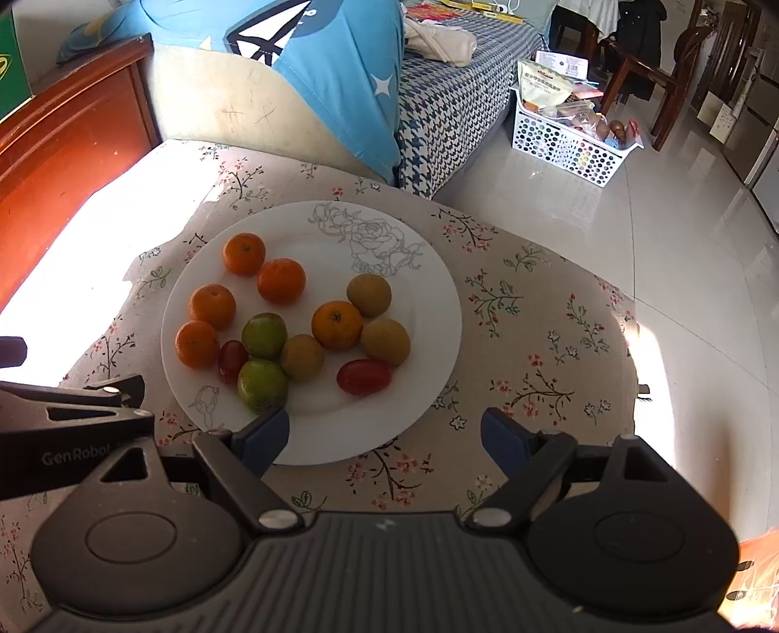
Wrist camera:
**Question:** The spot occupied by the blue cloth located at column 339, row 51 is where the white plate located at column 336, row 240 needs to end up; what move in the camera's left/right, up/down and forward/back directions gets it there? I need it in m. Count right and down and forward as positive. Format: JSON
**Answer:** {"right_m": 0.001, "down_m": -0.152, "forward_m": -0.048}

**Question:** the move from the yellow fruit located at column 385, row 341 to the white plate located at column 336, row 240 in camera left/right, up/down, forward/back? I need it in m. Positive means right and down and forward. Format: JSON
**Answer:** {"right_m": -0.037, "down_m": -0.075, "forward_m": 0.065}

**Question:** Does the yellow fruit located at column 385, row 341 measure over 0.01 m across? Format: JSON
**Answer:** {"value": true}

